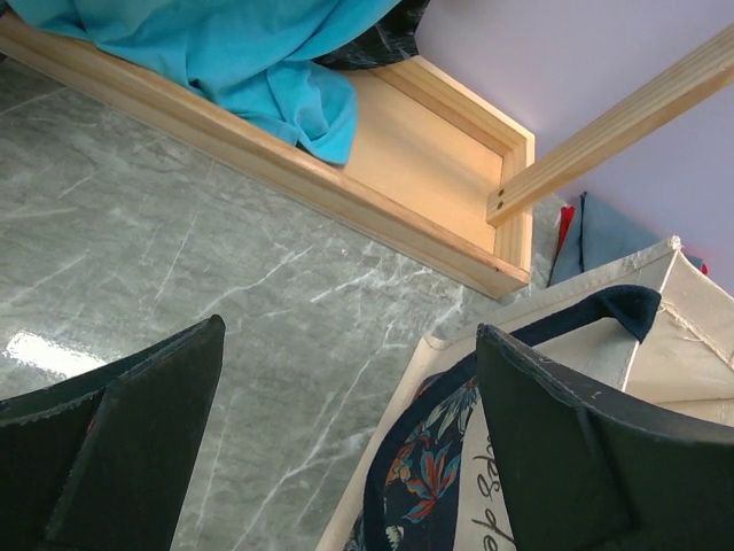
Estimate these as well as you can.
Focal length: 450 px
Question: If the gripper moves 10 cm in the direction it points, is it still short of the canvas bag at column 692, row 327, or not?
Answer: no

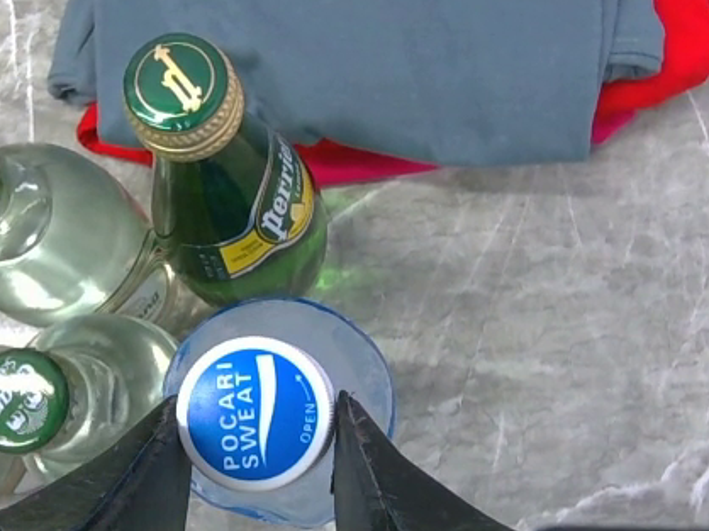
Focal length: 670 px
Question: If the gripper moves 20 cm in the direction it points, is it still short of the beverage at column 240, row 216, or not?
Answer: no

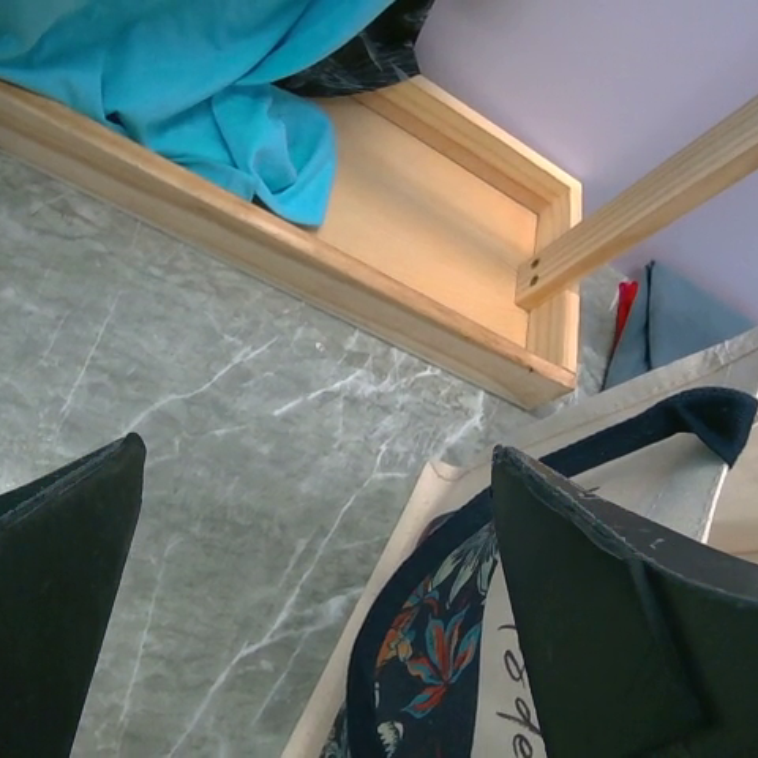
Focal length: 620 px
Question: If the gripper moves 7 cm in the direction it points, is it still short of the canvas bag at column 673, row 480, or not?
Answer: no

